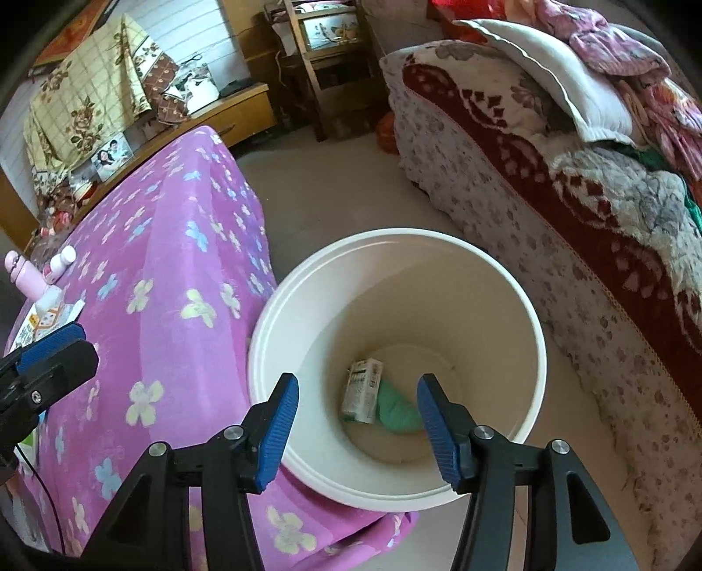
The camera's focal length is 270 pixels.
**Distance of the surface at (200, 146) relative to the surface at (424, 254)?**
approximately 497 millimeters

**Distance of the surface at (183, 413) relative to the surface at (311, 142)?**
approximately 1475 millimeters

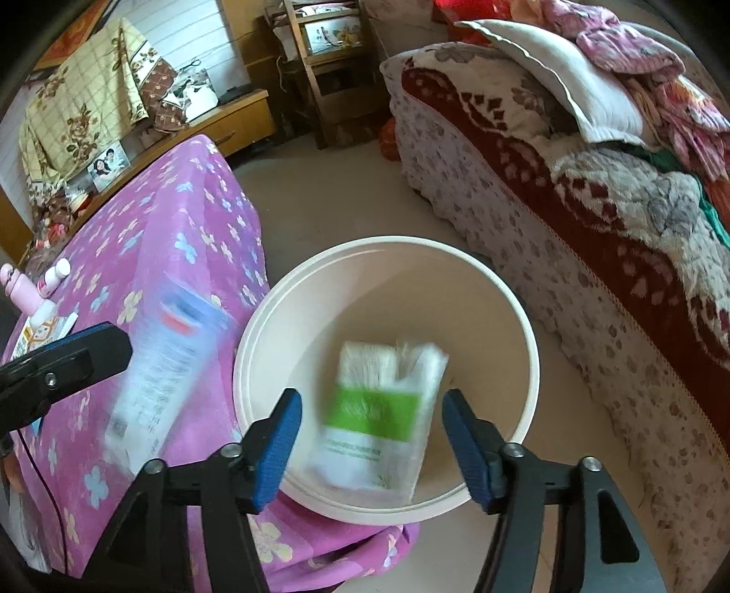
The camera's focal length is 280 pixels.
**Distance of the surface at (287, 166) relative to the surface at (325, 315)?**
approximately 1191 millimeters

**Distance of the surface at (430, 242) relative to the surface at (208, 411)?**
approximately 245 millimeters

